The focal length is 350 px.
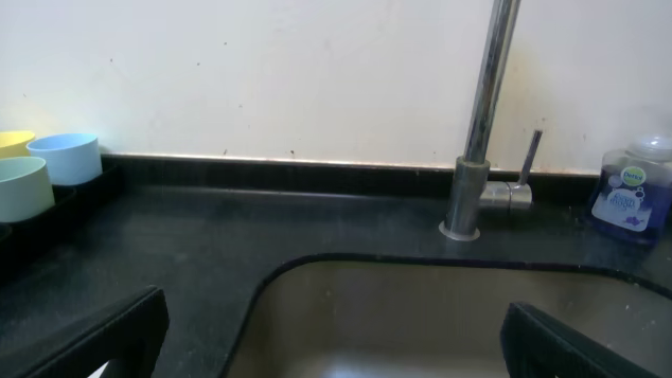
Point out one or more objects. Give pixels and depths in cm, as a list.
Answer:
- blue soap bottle (631, 191): 40.5 cm
- faucet (479, 114): 37.3 cm

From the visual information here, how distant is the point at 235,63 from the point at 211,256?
0.260 m

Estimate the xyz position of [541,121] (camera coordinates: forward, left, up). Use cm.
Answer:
(46.9, -27.7, 9.2)

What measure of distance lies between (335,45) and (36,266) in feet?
1.396

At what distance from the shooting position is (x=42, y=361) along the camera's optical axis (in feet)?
0.200

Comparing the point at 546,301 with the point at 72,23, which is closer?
the point at 546,301

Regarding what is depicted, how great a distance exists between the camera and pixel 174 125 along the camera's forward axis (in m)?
0.512

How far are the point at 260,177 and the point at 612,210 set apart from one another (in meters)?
0.464

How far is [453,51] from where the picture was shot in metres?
0.441

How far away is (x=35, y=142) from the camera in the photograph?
0.462m

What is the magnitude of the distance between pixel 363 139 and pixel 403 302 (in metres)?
0.228

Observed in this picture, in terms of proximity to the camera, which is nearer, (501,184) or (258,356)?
(258,356)

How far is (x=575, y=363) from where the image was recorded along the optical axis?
69 millimetres

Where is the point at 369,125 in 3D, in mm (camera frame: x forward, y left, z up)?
(488, -47, 89)

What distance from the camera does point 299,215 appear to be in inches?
18.37

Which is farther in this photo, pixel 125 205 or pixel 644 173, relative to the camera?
pixel 125 205

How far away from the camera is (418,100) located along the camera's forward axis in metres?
0.469

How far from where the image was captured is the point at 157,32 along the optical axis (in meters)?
0.461
